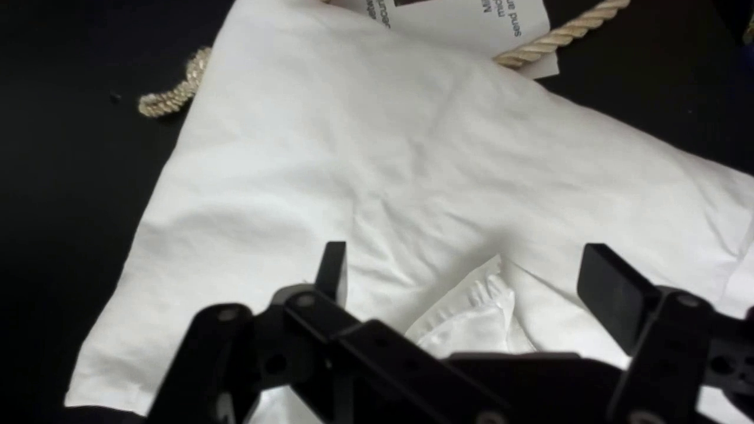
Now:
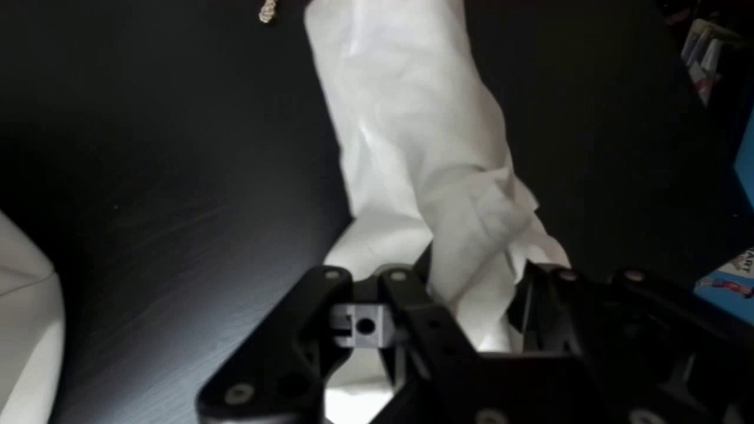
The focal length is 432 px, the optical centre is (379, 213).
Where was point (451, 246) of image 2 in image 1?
moved
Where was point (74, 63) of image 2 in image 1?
[87, 232]
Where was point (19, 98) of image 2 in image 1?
[17, 274]
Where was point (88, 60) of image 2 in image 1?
[104, 229]
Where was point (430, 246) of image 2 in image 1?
moved
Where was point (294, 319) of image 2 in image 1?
on the gripper
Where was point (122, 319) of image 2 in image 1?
out of view
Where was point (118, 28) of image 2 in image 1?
[142, 191]
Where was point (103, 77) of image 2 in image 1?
[119, 248]
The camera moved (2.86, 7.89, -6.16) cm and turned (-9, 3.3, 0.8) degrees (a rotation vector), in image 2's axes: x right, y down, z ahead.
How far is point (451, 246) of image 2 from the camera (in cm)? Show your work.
Match in image 1: it moved, so can't triangulate
Estimated depth ≈ 14.5 cm
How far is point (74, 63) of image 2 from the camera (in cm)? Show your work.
Match in image 1: (87, 232)
Lens distortion: small
With the camera's turn undone = (87, 232) rotated by (9, -3.3, -0.8) degrees = (48, 168)
Shift in y = 168 − 63 = 105 px
Pixels from centre = 168 − 213 = -45 px
Depth = (focal length × move down − pixels from centre × move ahead) / shift = (432 × 7.89 − (-45) × (-6.16)) / 105 = (3408.48 − 277.2) / 105 = 3131.28 / 105 = 29.8 cm
